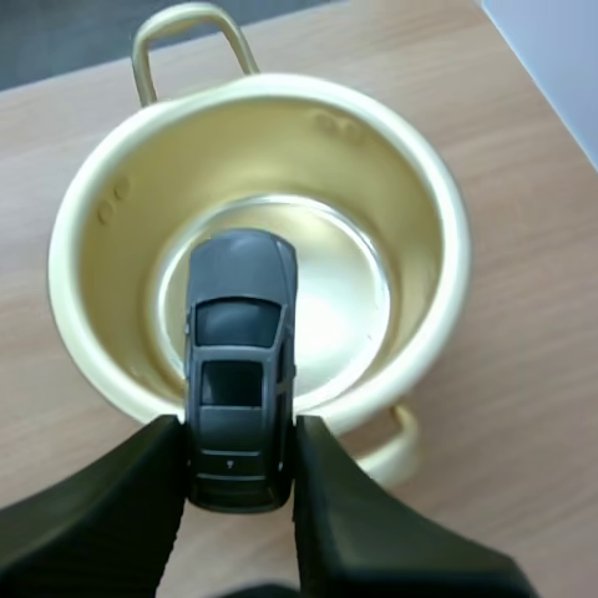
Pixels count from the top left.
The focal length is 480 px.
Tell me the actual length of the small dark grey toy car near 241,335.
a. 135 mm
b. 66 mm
b. 66 mm

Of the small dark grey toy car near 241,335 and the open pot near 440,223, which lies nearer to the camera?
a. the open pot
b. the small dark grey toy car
b. the small dark grey toy car

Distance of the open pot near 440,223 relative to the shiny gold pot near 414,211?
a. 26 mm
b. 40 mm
a. 26 mm

